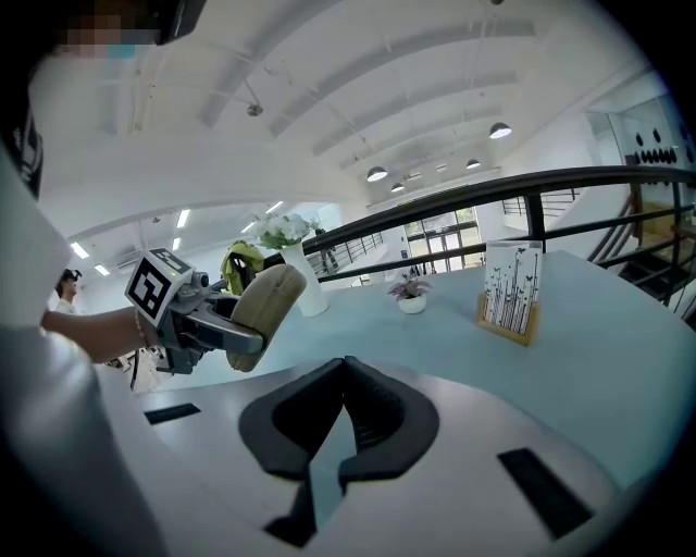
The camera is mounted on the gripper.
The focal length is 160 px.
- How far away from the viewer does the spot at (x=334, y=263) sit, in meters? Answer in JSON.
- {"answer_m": 4.315}
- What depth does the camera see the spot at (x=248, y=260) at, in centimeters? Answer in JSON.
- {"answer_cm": 95.5}
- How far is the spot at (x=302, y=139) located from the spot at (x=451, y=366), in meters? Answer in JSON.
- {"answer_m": 4.634}
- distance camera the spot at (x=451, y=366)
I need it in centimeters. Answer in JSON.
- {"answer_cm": 19.1}
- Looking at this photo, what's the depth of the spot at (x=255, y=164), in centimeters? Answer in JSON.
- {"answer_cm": 271.7}
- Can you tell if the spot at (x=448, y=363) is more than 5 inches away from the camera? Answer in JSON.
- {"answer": true}
